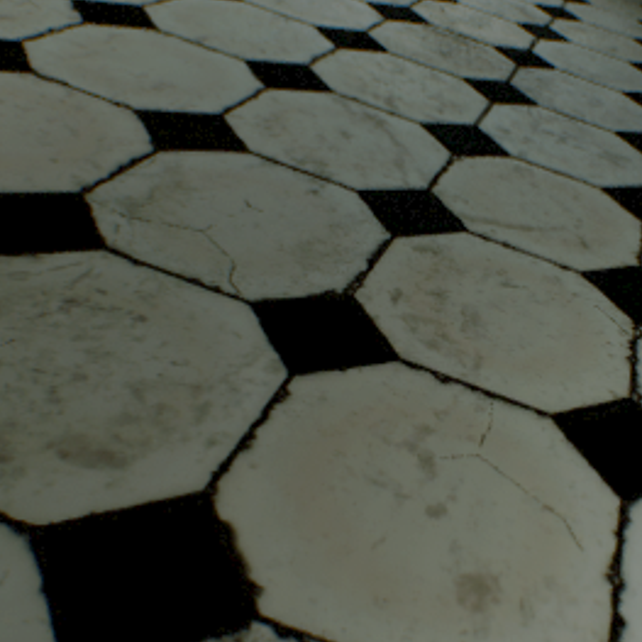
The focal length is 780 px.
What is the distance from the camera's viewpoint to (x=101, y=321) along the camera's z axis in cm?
96

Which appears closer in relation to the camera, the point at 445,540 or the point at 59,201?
the point at 445,540

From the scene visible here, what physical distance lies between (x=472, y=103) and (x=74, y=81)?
0.88 metres

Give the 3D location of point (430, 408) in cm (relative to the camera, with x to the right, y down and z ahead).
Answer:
(14, 11, 93)

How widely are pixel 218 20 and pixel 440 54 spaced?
60cm

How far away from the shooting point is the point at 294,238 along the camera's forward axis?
1197 millimetres

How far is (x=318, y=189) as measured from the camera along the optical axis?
1.34 metres

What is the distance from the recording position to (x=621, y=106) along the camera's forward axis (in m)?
2.13

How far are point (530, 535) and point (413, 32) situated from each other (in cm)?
182

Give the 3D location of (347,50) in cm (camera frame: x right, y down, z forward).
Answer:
(8, -68, 200)

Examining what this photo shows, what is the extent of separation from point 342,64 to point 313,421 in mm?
1254

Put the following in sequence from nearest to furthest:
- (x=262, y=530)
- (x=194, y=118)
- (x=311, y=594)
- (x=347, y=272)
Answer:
(x=311, y=594), (x=262, y=530), (x=347, y=272), (x=194, y=118)

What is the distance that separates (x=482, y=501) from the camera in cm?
82

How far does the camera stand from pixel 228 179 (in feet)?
4.30

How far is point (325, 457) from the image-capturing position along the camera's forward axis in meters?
0.84

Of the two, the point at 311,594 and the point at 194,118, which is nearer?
the point at 311,594

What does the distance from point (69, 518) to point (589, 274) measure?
90cm

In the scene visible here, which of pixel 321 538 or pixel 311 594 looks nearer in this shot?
pixel 311 594

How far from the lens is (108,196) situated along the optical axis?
47.2 inches

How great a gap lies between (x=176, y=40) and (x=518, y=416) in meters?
1.25

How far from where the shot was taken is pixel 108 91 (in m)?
1.50

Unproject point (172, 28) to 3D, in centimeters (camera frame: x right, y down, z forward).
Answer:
(-31, -65, 185)

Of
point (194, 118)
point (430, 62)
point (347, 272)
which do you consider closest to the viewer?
point (347, 272)
